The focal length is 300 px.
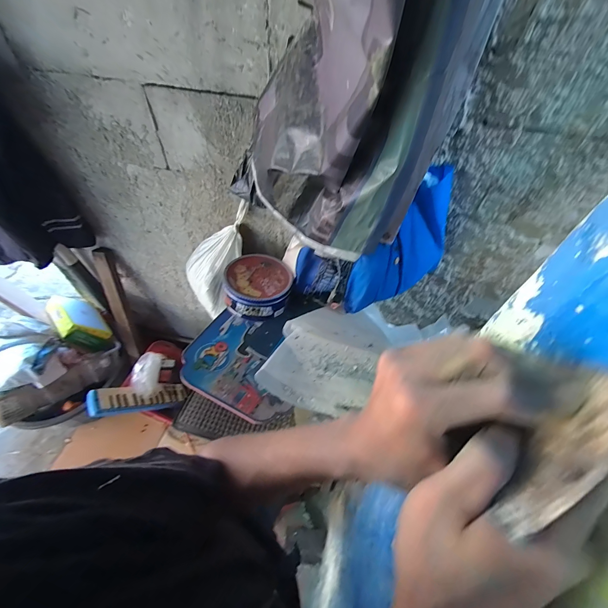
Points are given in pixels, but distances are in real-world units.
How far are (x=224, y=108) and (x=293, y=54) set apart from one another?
0.260 metres

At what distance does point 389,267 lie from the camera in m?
0.725

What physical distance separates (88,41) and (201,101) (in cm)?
26.3

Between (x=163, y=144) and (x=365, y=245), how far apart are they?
1.970 feet

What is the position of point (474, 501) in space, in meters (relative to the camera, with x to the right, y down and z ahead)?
(0.077, 0.089, 0.135)

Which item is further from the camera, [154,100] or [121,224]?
[121,224]

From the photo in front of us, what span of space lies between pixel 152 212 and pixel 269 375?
727 mm

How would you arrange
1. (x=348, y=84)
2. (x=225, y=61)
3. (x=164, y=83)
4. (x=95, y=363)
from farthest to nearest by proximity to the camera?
(x=95, y=363) > (x=164, y=83) > (x=225, y=61) > (x=348, y=84)

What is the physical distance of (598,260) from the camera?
0.162m

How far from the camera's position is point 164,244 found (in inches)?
42.93

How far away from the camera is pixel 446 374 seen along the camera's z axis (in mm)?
160

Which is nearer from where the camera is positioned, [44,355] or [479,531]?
[479,531]

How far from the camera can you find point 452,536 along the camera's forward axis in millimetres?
133

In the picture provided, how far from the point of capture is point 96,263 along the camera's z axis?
119.8 cm

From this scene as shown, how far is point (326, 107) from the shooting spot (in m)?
0.442

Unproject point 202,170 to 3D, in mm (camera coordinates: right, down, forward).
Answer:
(-273, -358, 810)

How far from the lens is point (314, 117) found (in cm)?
46.3

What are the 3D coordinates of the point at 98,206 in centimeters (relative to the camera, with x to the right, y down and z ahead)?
(-71.5, -34.0, 104.6)

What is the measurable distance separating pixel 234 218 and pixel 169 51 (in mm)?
397

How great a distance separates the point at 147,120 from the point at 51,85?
24.6 cm

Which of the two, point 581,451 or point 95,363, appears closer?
point 581,451

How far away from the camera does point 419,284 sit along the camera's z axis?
3.120ft

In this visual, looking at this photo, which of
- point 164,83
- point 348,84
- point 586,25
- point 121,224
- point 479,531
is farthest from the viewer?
point 121,224
